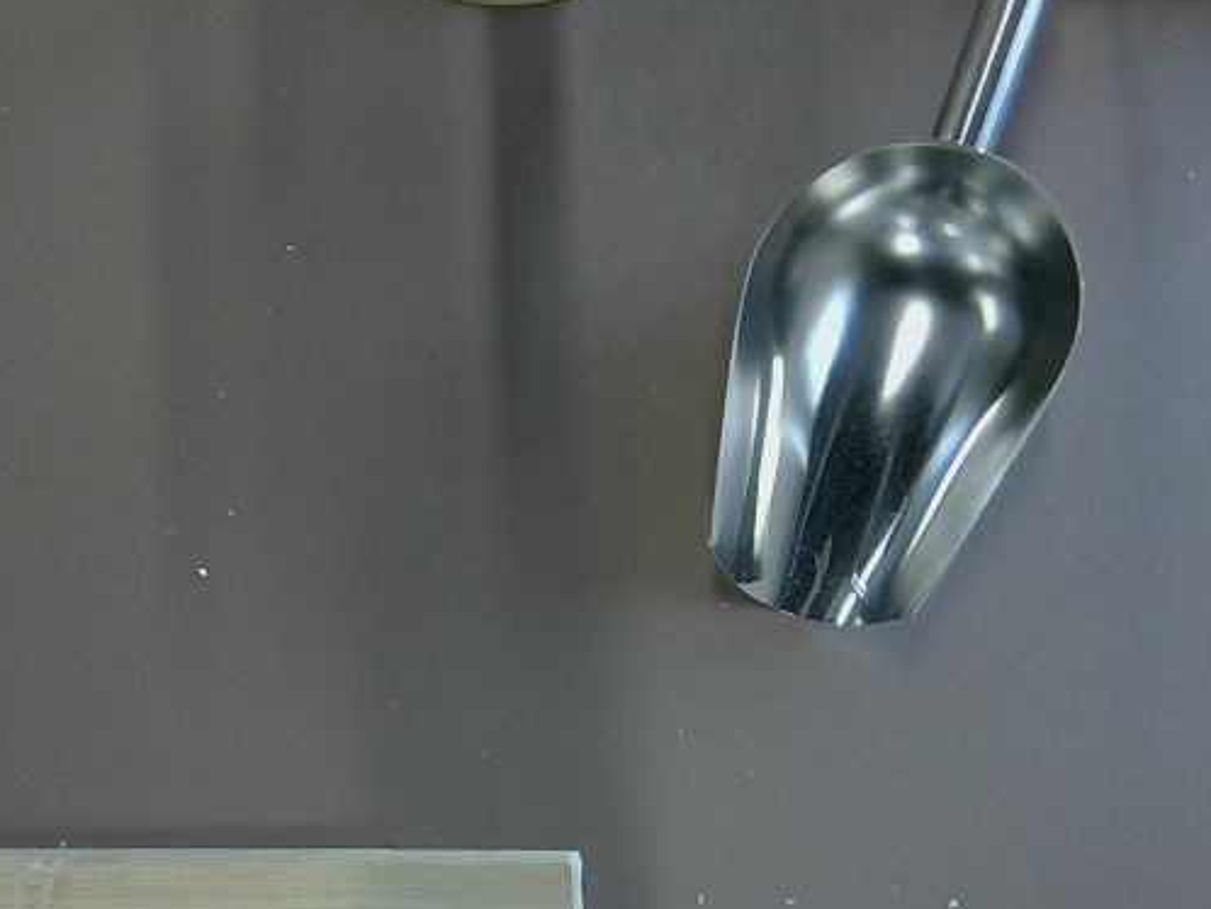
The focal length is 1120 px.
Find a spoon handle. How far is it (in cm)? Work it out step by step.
Position in the image: (1000, 40)
Opposite edges: (961, 54), (1020, 75)
Apparent size = √((1020 − 961)² + (75 − 54)²) = 63 px
True size ≈ 1.8 cm
Distance = focal length × true size ÷ apparent size = 1120 × 1.8 ÷ 63 = 32.0 cm
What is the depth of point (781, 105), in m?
0.378
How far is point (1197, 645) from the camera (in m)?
0.356
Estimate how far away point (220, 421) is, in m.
0.400
